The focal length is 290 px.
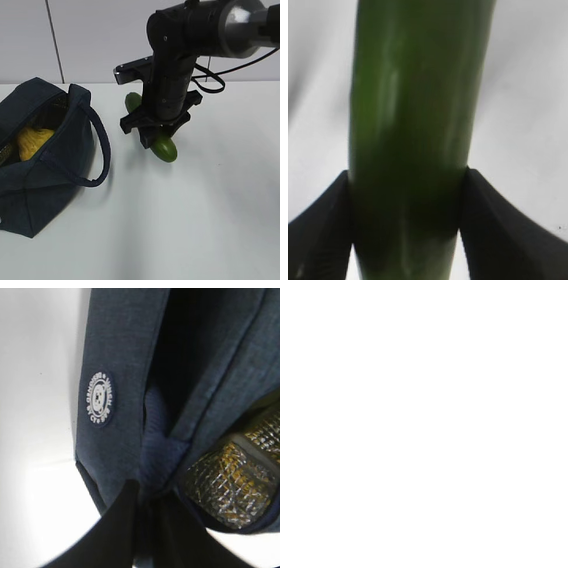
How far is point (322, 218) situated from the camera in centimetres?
8.0

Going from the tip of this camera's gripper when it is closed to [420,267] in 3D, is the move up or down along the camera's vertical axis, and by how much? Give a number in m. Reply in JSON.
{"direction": "down", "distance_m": 0.025}

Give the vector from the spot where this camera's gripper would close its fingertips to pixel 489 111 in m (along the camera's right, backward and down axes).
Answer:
(0.050, -0.075, -0.040)

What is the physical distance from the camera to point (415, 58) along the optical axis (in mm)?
79

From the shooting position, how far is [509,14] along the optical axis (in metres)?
0.182

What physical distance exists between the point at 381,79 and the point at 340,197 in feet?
0.132

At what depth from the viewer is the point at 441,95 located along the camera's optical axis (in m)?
0.086

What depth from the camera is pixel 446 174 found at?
0.315ft

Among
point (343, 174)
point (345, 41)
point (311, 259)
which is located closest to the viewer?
point (311, 259)

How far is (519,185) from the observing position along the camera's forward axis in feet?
0.692

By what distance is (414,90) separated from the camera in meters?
0.082

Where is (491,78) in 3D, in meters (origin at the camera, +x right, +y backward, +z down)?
(0.042, -0.192, -0.041)

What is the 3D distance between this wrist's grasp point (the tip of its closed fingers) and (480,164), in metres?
0.096

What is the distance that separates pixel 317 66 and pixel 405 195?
129mm

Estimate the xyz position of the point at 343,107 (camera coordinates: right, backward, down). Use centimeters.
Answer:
(-5.7, -19.0, -2.2)

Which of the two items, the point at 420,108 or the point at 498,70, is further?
the point at 498,70

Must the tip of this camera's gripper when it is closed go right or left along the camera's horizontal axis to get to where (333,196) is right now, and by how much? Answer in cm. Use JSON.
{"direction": "left", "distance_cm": 2.2}

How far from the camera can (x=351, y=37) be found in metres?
0.179

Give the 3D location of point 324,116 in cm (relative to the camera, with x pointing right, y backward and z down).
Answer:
(-7.0, -19.1, -1.6)

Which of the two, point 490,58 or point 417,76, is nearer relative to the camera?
point 417,76

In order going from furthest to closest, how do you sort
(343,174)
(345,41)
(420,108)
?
(345,41) → (343,174) → (420,108)

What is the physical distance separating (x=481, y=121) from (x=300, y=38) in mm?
131

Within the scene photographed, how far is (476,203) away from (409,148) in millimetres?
28

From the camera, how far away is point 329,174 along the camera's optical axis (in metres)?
0.201

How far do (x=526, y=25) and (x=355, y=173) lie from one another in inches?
5.91

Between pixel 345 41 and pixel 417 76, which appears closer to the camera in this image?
pixel 417 76

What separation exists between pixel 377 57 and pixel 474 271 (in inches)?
3.00
